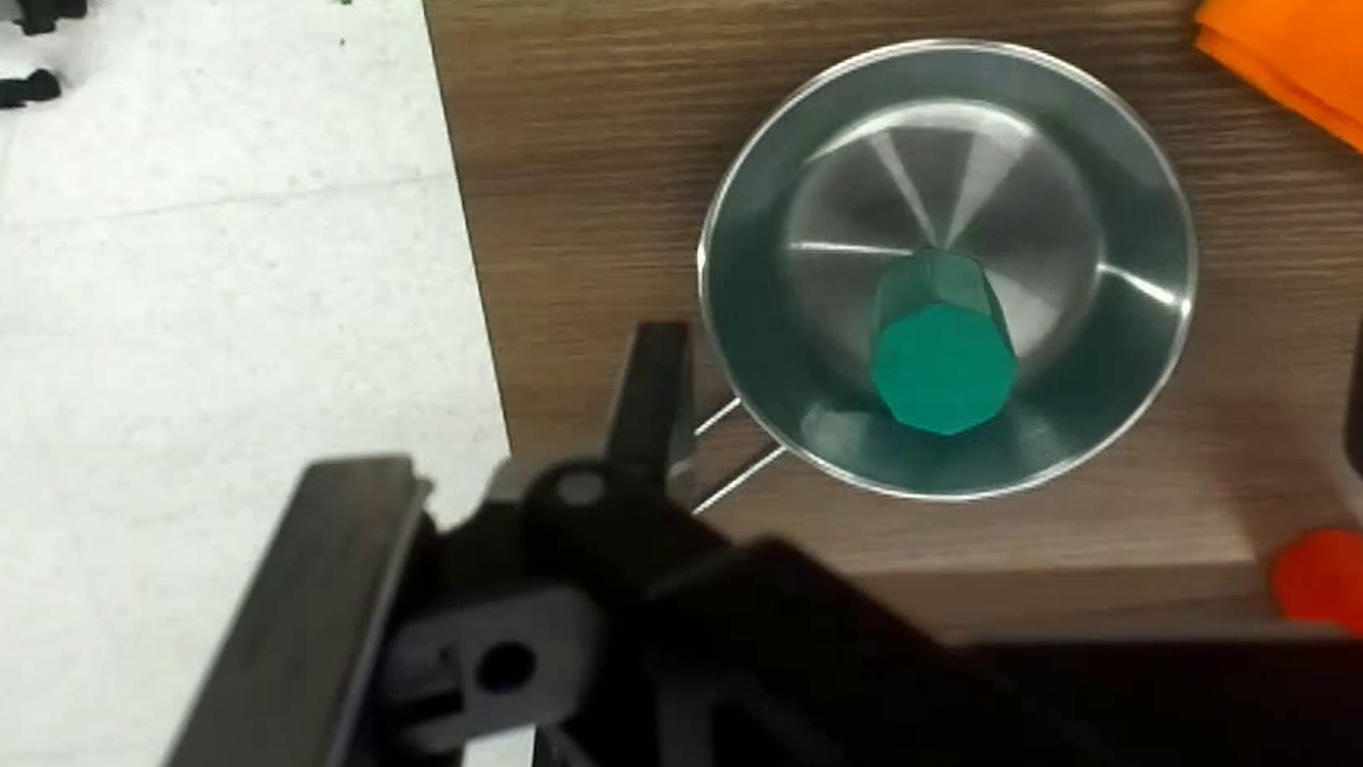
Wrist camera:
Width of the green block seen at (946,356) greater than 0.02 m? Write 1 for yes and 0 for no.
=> 1
